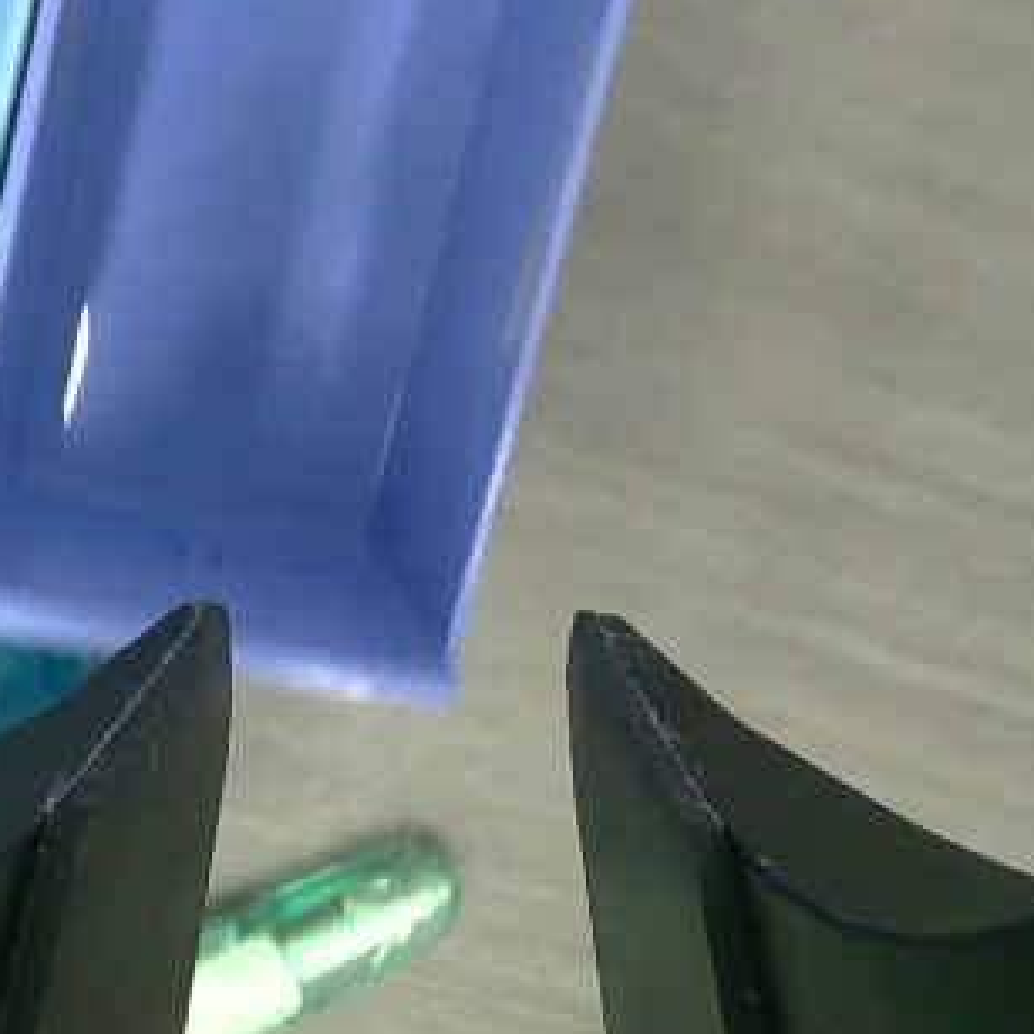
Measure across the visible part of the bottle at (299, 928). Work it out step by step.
Real size: about 2.6 cm
Endpoints: (278, 886), (336, 1003)
Size in the image = sqrt((336 - 278)^2 + (1003 - 886)^2) = 131 px
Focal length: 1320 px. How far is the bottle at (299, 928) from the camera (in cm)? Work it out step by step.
Distance from the camera = focal length * real size / size in the image = 1320 * 2.6 / 131 = 26.2 cm
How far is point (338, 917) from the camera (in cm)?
26.2
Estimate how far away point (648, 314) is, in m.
0.26
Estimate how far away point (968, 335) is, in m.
0.27
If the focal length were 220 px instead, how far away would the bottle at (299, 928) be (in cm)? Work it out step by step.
Distance from the camera = focal length * real size / size in the image = 220 * 2.6 / 131 = 4.4 cm
